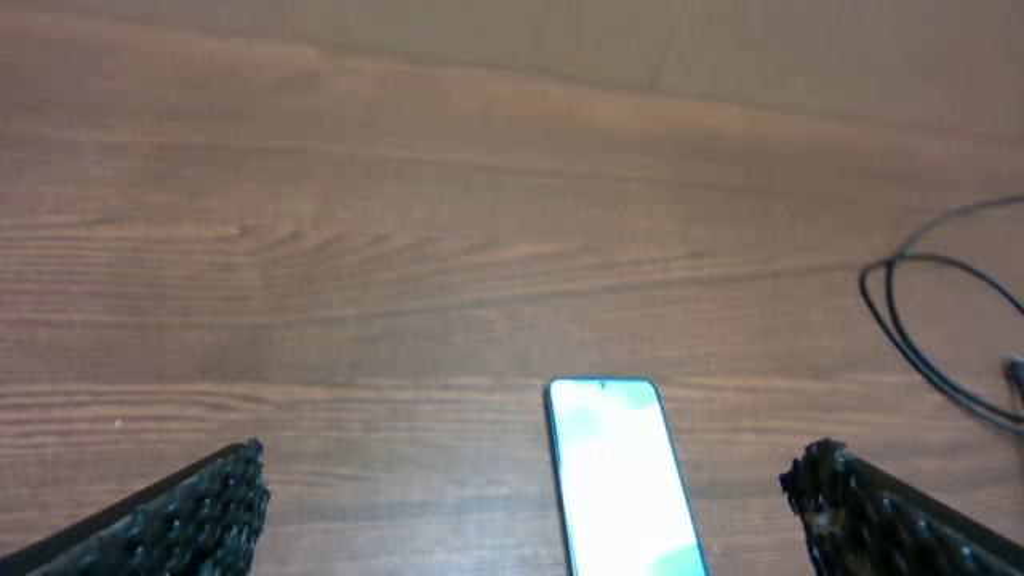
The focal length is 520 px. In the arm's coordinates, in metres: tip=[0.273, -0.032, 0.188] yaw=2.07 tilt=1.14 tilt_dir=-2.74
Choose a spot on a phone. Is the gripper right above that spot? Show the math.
Phone: at (631, 528)
Where the gripper would land: below the picture
Offset right in the picture: about 0.111 m
Offset up in the picture: about 0.043 m
Picture right, in the arm's axes = (cos(yaw), sin(yaw)) = (cos(2.07), sin(2.07)) = (-0.479, 0.878)
Picture up, in the arm's axes = (-sin(yaw), cos(yaw)) = (-0.878, -0.479)
Move = offset right * picture right + offset up * picture up = 0.111 * (-0.479, 0.878) + 0.043 * (-0.878, -0.479) = (-0.091, 0.077) m
Goal = tip + move = (0.273, -0.032) + (-0.091, 0.077) = (0.182, 0.045) m
Length of the move = sqrt((-0.091)^2 + 0.077^2) = 0.119 m
Lined up (within 0.02 m)? 0.119 >= 0.02, so no
